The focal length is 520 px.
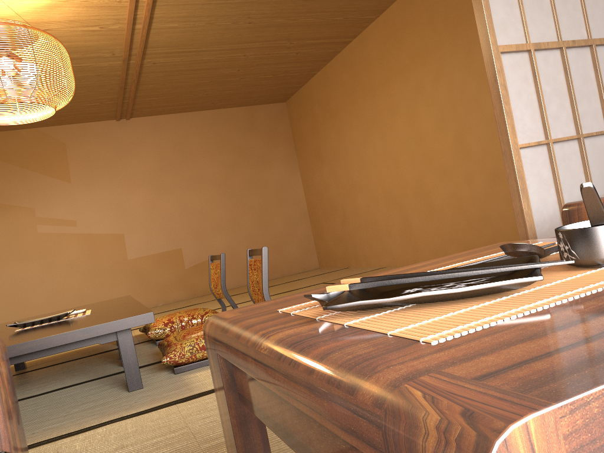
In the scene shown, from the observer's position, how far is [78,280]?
257 inches

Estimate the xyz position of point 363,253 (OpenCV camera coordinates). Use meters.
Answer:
(0.74, 0.21, 6.38)

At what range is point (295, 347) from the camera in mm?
397

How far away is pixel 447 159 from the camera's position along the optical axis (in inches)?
181

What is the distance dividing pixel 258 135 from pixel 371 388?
7435 millimetres

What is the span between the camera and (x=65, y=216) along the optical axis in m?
6.54

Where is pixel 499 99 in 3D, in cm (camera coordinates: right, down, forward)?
(58, -41, 154)

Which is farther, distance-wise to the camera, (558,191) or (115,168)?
(115,168)

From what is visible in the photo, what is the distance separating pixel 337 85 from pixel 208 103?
1.83 metres

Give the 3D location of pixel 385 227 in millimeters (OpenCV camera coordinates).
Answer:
(922, -106, 5778)

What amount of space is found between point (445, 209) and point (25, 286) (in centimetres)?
498

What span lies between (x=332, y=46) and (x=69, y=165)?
11.8 feet

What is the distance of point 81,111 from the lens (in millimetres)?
6180

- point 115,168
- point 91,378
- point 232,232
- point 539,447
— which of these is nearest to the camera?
point 539,447

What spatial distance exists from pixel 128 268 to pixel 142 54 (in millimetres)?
2950

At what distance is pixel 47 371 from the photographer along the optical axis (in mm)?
3553

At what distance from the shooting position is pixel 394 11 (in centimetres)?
489

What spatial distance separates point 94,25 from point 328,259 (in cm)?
430

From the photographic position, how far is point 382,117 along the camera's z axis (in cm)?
542

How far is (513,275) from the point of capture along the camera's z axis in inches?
18.5

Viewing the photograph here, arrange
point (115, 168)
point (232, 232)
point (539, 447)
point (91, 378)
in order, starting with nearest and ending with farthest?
1. point (539, 447)
2. point (91, 378)
3. point (115, 168)
4. point (232, 232)

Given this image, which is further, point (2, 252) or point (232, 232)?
point (232, 232)
